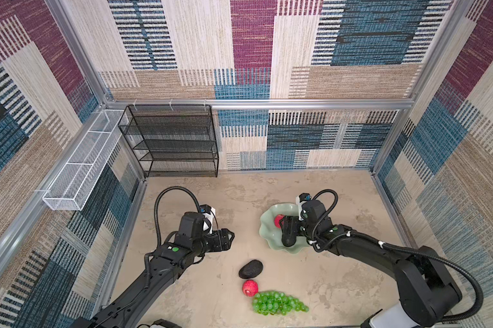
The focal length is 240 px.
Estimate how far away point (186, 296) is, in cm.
85.7
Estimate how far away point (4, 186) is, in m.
0.566
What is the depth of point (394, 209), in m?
1.129
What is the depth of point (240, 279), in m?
0.870
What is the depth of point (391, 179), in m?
1.149
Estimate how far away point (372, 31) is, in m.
0.787
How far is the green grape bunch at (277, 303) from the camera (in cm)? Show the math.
Physical span ≈ 17.1 cm
Edges: (252, 303), (302, 303)
Span in pixels = 302 - 252 = 50 px
Depth = focal length × physical span / span in pixels = 240 × 17.1 / 50 = 82.1 cm
